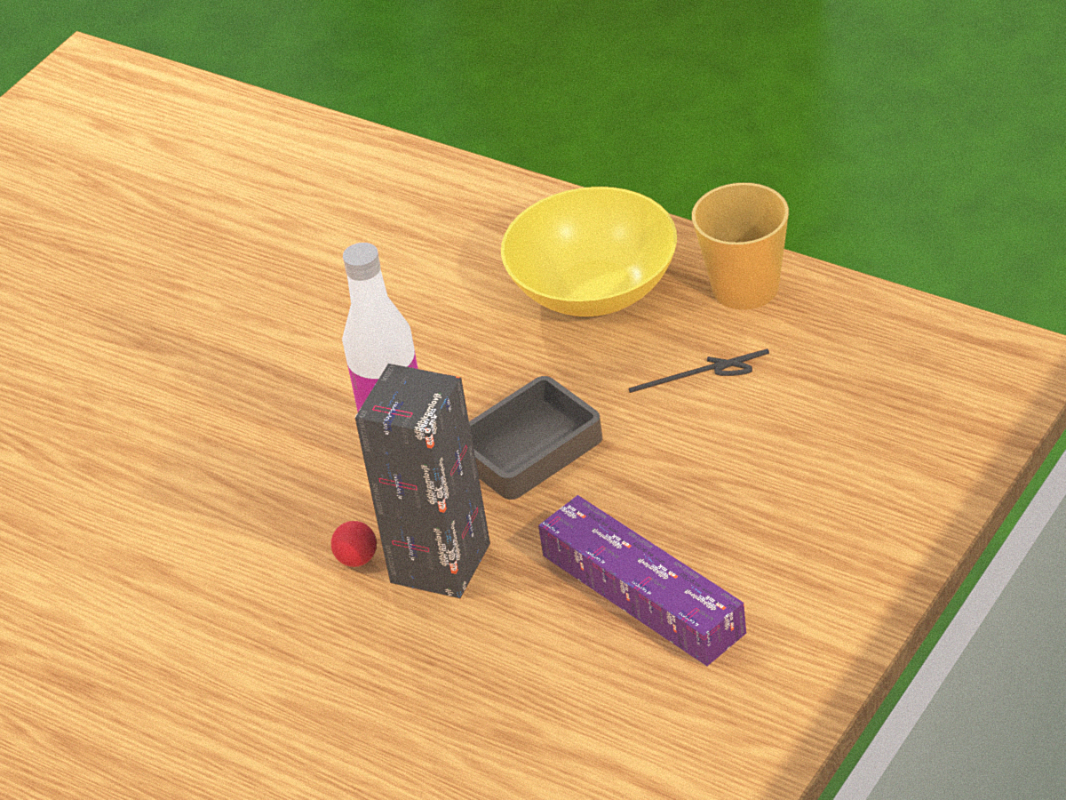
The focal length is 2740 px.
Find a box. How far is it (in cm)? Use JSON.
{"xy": [643, 580], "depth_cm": 226.7}
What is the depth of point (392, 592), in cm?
234.3
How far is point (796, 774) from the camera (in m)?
2.150
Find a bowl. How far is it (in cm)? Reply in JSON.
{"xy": [589, 250], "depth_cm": 263.4}
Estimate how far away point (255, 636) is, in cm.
232.3
